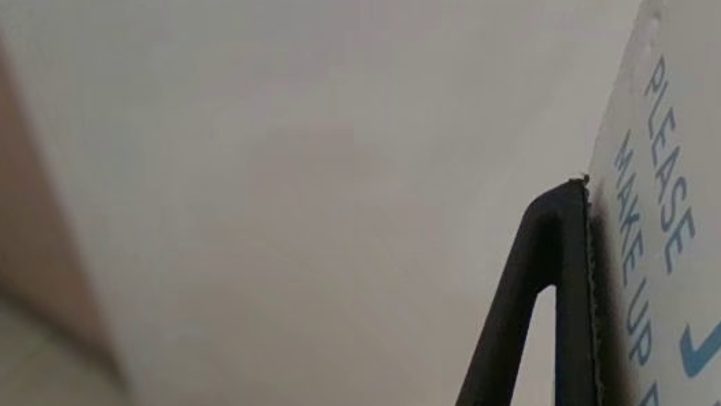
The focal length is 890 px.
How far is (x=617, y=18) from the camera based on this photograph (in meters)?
0.219

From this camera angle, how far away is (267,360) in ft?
1.819

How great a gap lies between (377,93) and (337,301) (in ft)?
0.523

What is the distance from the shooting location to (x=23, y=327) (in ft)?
3.522

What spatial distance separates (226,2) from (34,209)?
21.61 inches

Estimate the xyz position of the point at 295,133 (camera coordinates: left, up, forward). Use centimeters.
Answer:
(2.3, 2.6, 34.9)

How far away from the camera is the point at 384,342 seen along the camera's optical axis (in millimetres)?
441

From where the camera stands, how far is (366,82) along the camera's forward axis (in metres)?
0.301

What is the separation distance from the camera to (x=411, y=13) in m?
0.264

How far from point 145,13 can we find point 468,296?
0.163 m

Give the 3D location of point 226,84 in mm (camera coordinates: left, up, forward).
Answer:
(48, 44, 352)

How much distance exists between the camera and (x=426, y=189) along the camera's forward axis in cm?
32.4

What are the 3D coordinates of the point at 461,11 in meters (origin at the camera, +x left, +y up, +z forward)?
(-0.029, 0.053, 0.250)

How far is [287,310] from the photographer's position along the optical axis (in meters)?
0.479

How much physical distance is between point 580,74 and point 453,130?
0.061 metres

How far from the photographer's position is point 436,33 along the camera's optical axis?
263mm
